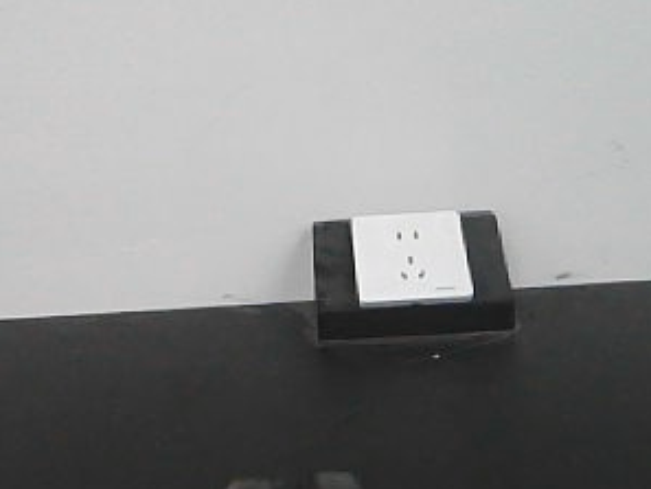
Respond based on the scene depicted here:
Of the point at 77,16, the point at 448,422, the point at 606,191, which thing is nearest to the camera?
the point at 448,422

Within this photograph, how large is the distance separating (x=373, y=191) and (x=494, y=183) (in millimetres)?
95

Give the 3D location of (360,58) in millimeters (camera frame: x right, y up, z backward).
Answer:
(26, 140, -819)

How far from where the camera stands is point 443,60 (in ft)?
2.699

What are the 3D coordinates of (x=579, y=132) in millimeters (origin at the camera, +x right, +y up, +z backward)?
(196, 86, -847)

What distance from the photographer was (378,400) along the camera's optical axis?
2.265ft

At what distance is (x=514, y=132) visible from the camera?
2.769 ft

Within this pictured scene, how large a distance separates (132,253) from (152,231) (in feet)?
0.080

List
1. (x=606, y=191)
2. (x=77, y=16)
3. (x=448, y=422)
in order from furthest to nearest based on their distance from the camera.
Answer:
(x=606, y=191) > (x=77, y=16) > (x=448, y=422)

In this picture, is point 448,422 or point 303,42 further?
point 303,42

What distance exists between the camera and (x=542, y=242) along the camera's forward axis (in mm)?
875

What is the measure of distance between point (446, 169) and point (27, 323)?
1.150ft

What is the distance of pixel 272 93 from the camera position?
0.824 m

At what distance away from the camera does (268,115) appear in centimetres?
82.9

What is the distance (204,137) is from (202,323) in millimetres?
144

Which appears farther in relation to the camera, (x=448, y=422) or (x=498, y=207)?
(x=498, y=207)

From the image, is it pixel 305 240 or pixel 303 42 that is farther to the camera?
pixel 305 240

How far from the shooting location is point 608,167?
2.811 ft

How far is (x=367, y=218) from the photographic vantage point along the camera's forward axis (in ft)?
2.778

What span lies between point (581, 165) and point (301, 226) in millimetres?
224

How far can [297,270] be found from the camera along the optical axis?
34.34 inches

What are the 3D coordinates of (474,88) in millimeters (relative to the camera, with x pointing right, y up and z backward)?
(113, 118, -831)

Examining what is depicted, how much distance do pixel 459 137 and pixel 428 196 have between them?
52 mm
